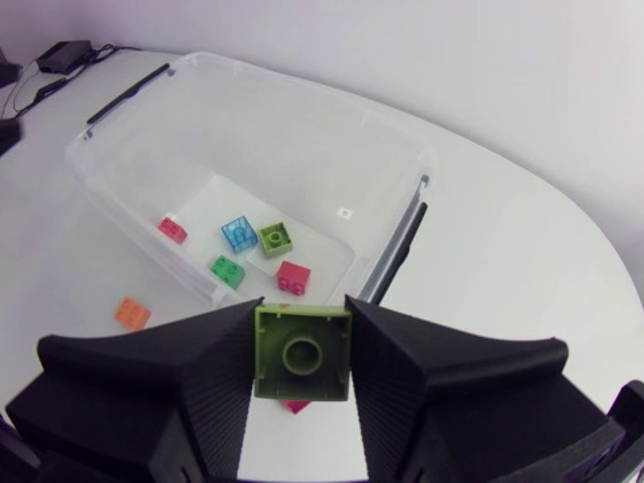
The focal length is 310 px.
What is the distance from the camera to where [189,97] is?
29.3 cm

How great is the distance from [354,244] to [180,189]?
235 mm

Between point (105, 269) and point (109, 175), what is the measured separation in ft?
0.47

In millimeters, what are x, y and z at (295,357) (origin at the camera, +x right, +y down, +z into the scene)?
(-8, 38, 94)

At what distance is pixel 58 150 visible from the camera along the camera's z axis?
41.0 cm

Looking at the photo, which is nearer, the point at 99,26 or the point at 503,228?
the point at 503,228

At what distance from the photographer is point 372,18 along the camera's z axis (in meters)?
0.40

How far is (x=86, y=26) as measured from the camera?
54.6 centimetres

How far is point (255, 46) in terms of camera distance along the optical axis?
0.52 metres

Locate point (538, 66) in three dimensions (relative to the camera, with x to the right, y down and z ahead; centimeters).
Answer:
(35.1, -27.0, 33.4)

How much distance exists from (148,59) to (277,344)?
788 mm

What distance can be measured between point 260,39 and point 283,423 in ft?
2.08

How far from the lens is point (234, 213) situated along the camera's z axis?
382mm

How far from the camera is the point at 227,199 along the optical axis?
392mm

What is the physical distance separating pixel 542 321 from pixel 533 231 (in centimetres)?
15.3

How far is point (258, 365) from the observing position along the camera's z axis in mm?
91

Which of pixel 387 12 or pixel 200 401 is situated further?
pixel 387 12

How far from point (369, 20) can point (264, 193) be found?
338 millimetres

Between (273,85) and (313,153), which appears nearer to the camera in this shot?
(273,85)

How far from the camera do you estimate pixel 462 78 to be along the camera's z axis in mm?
424

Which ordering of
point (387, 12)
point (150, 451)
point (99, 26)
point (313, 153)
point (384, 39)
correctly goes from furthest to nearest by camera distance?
1. point (99, 26)
2. point (384, 39)
3. point (387, 12)
4. point (313, 153)
5. point (150, 451)

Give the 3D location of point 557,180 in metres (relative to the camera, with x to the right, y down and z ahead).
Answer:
(0.490, -0.118, 0.484)

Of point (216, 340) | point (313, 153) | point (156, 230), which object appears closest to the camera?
point (216, 340)
